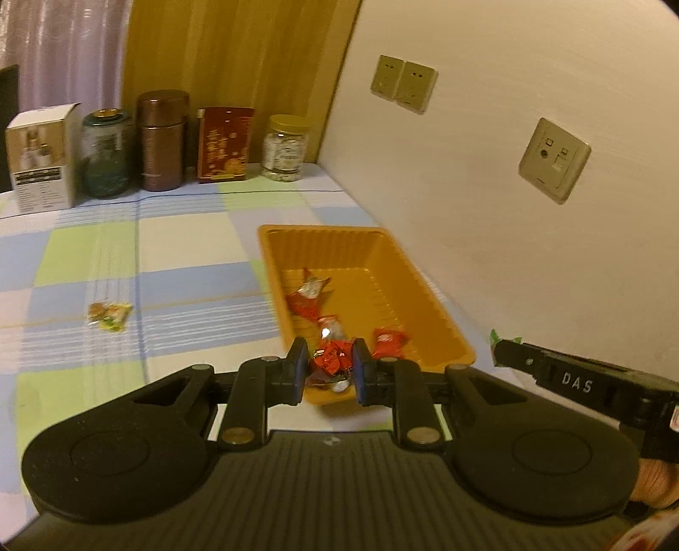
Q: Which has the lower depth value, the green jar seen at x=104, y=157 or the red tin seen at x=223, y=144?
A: green jar
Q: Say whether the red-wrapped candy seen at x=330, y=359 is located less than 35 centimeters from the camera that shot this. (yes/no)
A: yes
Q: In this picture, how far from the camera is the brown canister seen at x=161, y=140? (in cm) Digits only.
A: 50.2
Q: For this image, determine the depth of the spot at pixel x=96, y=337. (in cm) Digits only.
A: 29.8
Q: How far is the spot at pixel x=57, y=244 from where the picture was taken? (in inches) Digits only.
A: 14.8
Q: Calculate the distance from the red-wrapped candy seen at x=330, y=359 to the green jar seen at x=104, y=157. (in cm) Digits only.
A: 57.3
